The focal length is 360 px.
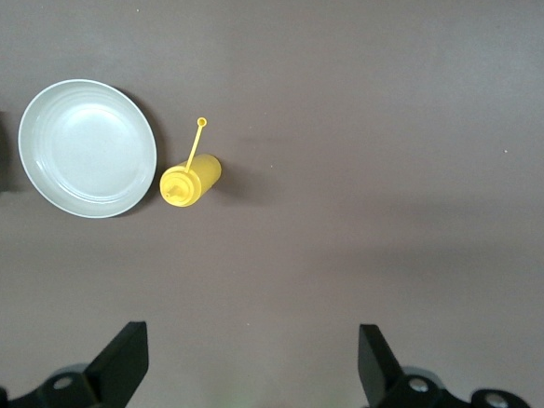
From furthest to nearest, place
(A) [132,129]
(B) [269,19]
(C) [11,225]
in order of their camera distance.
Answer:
1. (C) [11,225]
2. (A) [132,129]
3. (B) [269,19]

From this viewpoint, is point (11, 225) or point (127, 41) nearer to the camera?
point (127, 41)

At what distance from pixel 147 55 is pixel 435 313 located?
0.601 m

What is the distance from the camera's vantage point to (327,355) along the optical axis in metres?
0.617

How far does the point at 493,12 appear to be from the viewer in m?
0.482

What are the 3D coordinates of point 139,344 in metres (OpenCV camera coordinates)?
(-0.053, 0.056, 0.145)

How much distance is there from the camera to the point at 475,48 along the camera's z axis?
494 mm

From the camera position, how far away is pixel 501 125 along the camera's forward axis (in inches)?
20.35

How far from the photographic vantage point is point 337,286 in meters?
0.585

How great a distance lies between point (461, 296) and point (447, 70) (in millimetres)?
358

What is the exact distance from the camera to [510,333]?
0.598 m

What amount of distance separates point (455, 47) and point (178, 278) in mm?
542

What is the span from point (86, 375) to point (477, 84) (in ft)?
1.878

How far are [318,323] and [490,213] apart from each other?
0.325 m

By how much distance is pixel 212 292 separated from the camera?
1.949 ft

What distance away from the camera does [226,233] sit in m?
0.568

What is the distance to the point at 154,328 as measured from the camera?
0.614m

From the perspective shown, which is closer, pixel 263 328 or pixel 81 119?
pixel 81 119

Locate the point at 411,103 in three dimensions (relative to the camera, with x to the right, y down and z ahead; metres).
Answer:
(0.201, -0.145, 0.513)

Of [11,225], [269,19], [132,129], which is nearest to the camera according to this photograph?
[269,19]

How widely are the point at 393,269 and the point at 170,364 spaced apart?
414 millimetres

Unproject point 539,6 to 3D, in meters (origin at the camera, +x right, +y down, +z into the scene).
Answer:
(0.366, -0.271, 0.478)
